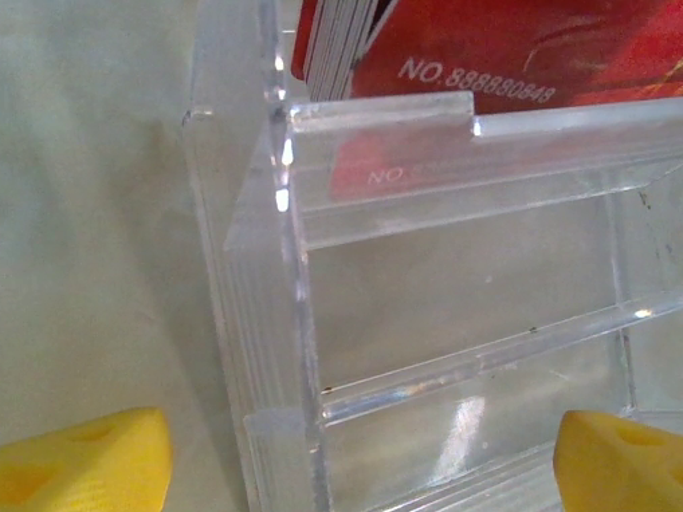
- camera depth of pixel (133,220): 10 centimetres.
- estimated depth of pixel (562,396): 14 centimetres.
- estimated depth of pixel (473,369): 13 centimetres.
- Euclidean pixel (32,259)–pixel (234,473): 6 centimetres.
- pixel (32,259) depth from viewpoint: 9 centimetres.
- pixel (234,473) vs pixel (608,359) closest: Pixel (234,473).
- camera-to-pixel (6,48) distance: 9 centimetres.
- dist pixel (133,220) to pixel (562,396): 11 centimetres.
